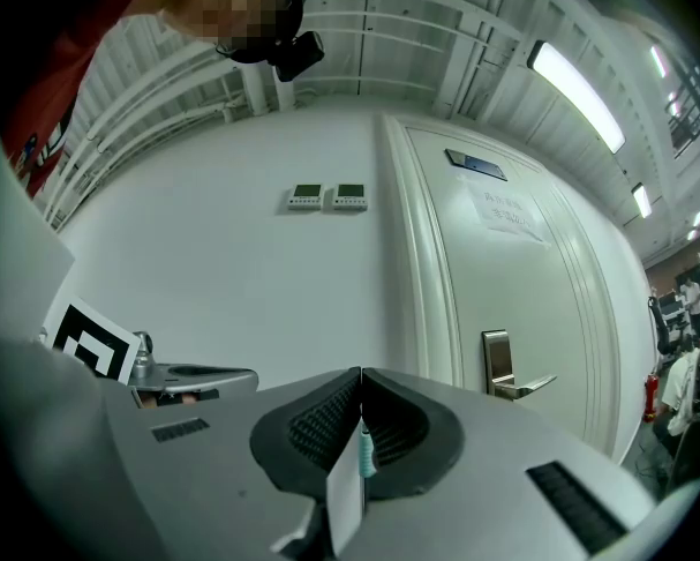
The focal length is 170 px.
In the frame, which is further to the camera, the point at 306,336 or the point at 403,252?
the point at 403,252

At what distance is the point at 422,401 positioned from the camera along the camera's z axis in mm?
60

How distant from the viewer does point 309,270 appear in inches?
13.89

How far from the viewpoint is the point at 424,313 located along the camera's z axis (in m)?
0.302

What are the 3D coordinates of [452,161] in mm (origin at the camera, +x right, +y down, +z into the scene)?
(395, -471, 539)

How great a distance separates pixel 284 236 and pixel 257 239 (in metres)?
0.065

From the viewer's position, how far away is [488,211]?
449 mm

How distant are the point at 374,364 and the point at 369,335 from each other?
0.171ft

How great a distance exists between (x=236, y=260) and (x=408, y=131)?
33.39 inches

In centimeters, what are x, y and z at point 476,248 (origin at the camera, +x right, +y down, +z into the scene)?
(33.5, -8.5, 39.3)

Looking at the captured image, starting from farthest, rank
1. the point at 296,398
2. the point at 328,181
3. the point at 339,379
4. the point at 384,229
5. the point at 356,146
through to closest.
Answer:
the point at 356,146 → the point at 328,181 → the point at 384,229 → the point at 339,379 → the point at 296,398

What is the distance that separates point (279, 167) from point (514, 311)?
0.786 metres

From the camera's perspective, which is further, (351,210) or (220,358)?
(351,210)

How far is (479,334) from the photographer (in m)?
0.313

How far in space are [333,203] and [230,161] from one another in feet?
1.604

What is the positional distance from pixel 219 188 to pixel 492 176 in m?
1.025

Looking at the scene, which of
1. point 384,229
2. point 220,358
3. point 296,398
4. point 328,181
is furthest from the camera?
point 328,181

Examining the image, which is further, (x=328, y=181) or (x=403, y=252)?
(x=328, y=181)

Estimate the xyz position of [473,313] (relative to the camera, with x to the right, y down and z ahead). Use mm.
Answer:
(272, 73, 330)

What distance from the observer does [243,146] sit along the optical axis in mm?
544

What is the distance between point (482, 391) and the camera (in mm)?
268

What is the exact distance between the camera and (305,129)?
22.84 inches

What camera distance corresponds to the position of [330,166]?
0.479 m
